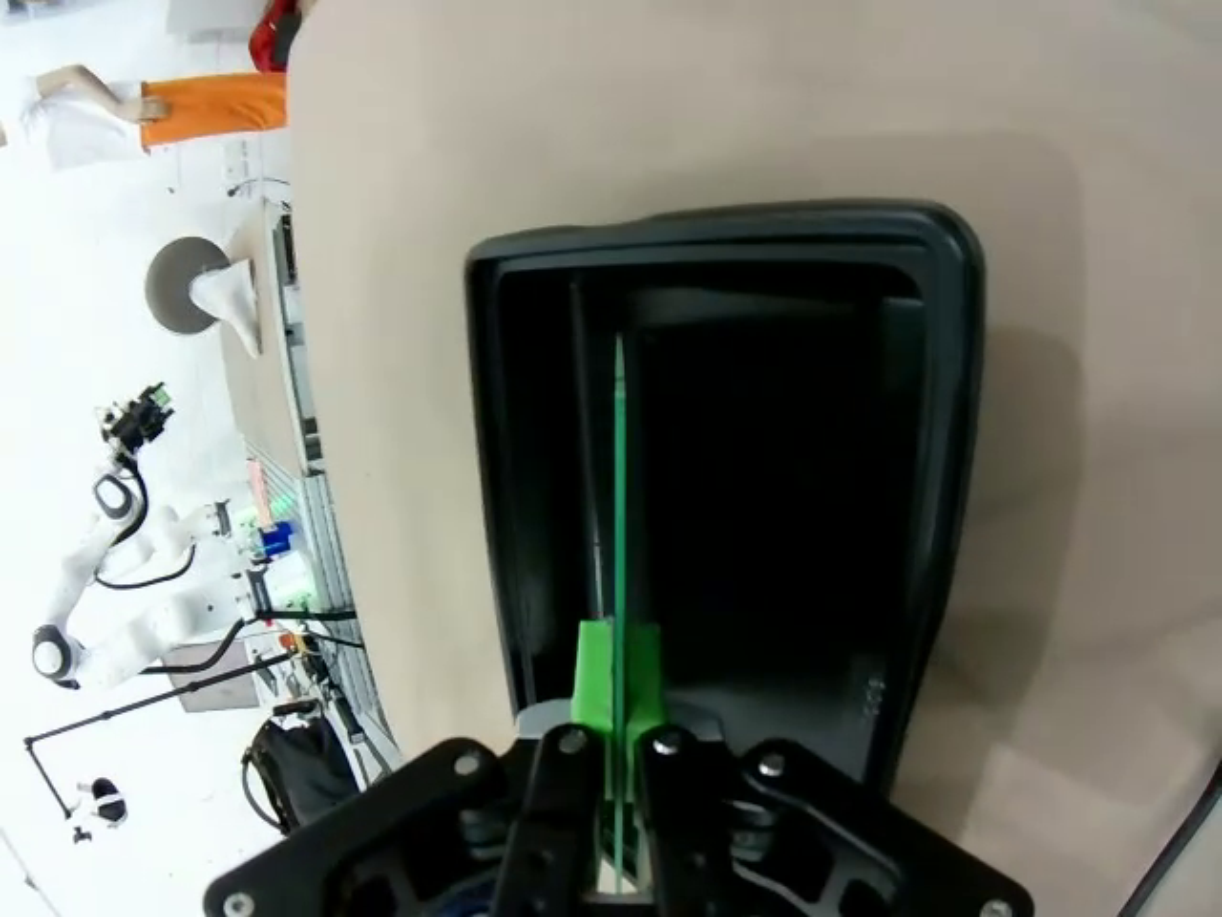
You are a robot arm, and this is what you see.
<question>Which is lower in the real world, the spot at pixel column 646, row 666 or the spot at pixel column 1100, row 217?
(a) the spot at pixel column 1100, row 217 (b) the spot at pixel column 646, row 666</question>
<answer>a</answer>
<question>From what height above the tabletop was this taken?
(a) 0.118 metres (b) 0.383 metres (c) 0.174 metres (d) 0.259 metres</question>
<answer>a</answer>
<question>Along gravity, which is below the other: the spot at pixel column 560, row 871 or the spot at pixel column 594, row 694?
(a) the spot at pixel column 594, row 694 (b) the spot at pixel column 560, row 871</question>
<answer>a</answer>
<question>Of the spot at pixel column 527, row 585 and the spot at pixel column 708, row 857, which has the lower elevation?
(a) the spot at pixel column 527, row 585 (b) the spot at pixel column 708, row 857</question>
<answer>a</answer>
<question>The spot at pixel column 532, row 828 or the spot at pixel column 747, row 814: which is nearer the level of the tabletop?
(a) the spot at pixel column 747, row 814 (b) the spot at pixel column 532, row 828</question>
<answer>a</answer>
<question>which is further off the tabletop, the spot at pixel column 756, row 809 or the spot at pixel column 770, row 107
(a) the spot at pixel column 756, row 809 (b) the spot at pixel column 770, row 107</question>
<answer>a</answer>
